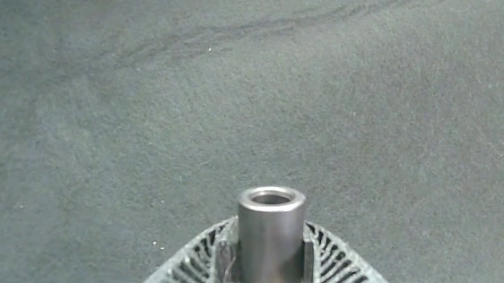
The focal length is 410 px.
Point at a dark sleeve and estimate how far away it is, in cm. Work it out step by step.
Position in the image: (270, 253)
Endpoints: (229, 254), (304, 255)
Size in pixels = sqrt((304 - 229)^2 + (255 - 254)^2) = 75 px
Physical size ≈ 2.2 cm
Distance from the camera = focal length * physical size / size in pixels = 410 * 2.2 / 75 = 12.0 cm
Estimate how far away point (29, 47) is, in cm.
20.2
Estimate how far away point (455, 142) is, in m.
0.266
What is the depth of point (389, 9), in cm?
30.8
